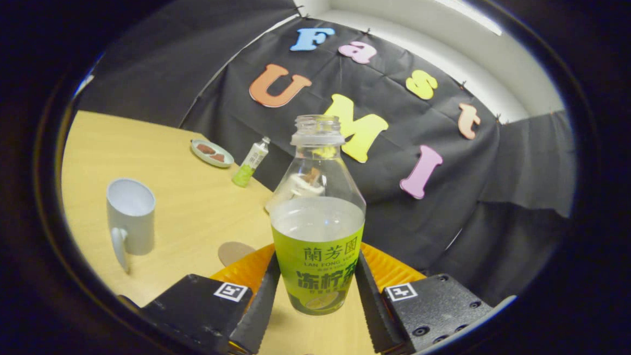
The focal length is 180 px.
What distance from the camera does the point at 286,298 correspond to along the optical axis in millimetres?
255

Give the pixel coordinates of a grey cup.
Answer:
(130,216)

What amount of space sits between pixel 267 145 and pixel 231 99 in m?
0.421

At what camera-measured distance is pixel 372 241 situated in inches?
30.42

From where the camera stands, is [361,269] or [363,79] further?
[363,79]

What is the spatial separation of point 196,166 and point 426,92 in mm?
1234

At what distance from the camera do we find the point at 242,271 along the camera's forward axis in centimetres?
9.4

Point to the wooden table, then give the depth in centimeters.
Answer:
(184, 203), 32.1 centimeters

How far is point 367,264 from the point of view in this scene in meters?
0.107

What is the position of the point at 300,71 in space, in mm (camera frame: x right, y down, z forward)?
(-89, -688, 813)

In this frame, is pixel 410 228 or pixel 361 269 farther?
pixel 410 228

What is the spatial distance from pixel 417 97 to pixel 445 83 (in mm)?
338

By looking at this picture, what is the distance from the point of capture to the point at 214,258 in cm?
24.6

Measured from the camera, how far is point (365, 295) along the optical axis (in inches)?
3.25

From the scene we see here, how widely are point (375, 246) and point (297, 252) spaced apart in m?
0.813

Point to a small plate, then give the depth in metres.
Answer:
[211,153], 0.678 metres

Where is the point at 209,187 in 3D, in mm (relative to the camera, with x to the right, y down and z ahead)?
(-335, 38, 482)

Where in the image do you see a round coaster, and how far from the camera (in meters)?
[234,252], 0.306 meters

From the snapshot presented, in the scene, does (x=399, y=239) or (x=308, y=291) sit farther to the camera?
(x=399, y=239)

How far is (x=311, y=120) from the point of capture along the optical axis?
3.93 inches

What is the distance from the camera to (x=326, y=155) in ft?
0.336
